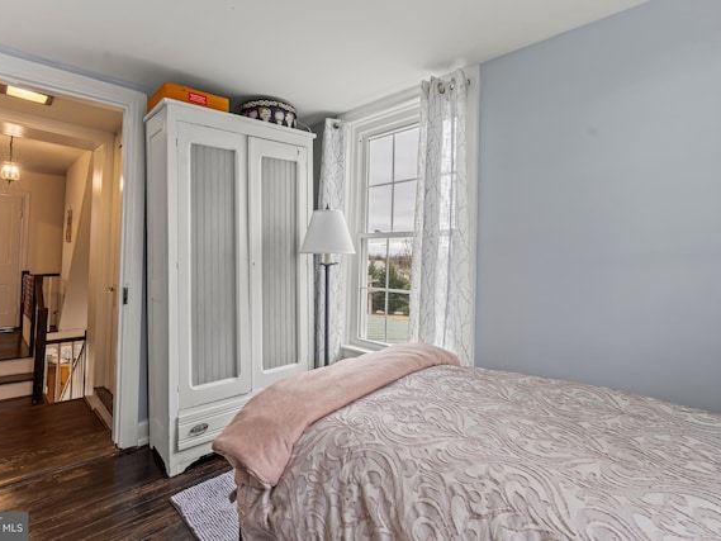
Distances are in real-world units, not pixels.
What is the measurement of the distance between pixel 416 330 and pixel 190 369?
139 cm

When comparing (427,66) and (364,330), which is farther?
(364,330)

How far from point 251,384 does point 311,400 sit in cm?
140

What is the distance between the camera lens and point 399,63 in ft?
7.30

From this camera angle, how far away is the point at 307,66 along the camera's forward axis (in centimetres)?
226

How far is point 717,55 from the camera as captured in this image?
1556 mm

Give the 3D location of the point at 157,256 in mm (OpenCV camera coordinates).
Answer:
(-1249, -85, 2296)

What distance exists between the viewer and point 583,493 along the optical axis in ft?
2.69

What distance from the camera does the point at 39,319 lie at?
3.45m

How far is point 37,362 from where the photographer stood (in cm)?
341

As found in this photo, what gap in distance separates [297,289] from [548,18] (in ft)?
6.85

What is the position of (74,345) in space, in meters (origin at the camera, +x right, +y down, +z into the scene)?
(-3.45, 0.90, 4.46)

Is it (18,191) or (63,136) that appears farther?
(18,191)

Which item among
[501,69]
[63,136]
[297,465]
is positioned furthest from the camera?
[63,136]

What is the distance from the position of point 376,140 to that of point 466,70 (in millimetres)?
892

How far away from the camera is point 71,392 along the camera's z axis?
14.4 feet

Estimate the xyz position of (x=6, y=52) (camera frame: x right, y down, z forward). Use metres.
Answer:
(-1.93, -1.19, 2.01)

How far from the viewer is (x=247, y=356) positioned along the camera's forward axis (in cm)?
246

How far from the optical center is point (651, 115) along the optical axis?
5.54 ft

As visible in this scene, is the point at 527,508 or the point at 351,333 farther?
the point at 351,333

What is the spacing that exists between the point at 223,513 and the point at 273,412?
39.5 inches

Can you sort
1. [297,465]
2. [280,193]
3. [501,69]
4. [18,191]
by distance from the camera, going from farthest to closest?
1. [18,191]
2. [280,193]
3. [501,69]
4. [297,465]

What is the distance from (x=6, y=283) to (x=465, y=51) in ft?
22.1
